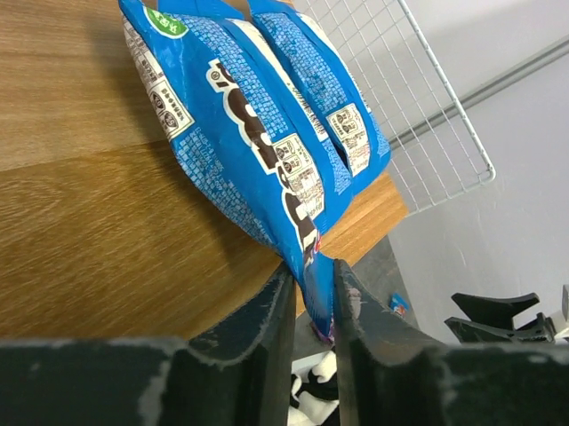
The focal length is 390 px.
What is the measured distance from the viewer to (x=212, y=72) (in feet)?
0.463

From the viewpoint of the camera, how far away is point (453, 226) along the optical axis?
0.967 m

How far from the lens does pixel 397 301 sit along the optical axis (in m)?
0.957

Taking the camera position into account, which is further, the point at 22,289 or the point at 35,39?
the point at 35,39

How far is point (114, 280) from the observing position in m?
0.130

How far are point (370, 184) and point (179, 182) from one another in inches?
5.74

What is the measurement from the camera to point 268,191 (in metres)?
0.133

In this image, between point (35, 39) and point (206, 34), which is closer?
point (35, 39)

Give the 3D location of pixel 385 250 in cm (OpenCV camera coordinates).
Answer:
(27.4, 10.2, 102.4)

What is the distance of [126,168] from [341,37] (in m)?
0.556

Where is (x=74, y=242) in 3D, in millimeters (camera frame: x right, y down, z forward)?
(-66, 9, 126)

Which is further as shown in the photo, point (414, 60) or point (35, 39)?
point (414, 60)

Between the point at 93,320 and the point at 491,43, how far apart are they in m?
0.857

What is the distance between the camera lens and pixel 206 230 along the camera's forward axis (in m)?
0.161

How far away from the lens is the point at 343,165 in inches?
8.37

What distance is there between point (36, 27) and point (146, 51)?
4.1cm

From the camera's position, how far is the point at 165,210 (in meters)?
0.152

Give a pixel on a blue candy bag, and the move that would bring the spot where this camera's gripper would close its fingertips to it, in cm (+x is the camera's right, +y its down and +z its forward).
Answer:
(241,134), offset (-2.6, -4.6, -1.3)
